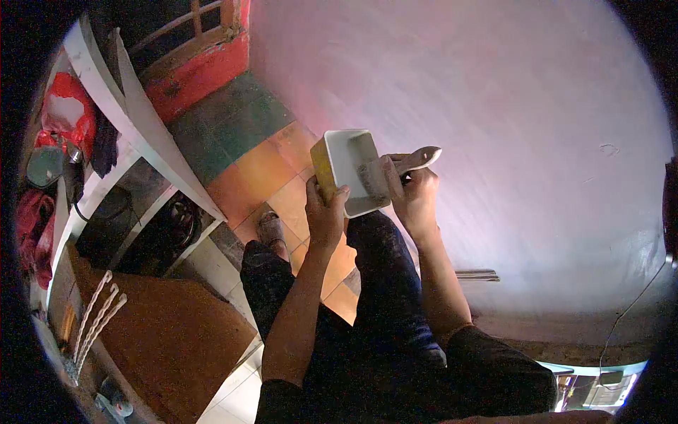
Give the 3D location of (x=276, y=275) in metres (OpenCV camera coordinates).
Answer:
(-0.132, 0.117, 0.377)

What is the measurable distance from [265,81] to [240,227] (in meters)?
0.767

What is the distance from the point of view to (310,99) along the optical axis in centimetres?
85.6

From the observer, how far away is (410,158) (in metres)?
0.301

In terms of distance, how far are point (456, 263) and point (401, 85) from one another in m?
0.742

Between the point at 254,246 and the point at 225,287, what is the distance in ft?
1.893

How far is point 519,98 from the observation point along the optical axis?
342 mm

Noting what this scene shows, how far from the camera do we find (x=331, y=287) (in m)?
0.931

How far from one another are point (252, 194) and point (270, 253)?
61.7 cm

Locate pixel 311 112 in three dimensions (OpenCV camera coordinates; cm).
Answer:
(-16.6, -45.8, 91.6)

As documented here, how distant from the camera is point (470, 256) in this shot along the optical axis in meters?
0.764

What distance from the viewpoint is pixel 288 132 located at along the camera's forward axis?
3.347 ft

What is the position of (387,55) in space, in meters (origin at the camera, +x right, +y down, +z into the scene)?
(0.112, -0.439, 0.482)

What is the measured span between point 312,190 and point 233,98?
934 millimetres

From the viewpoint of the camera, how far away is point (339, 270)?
0.998 metres

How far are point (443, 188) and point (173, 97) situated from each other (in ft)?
4.440

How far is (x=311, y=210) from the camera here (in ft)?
1.227

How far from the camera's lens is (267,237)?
33.35 inches
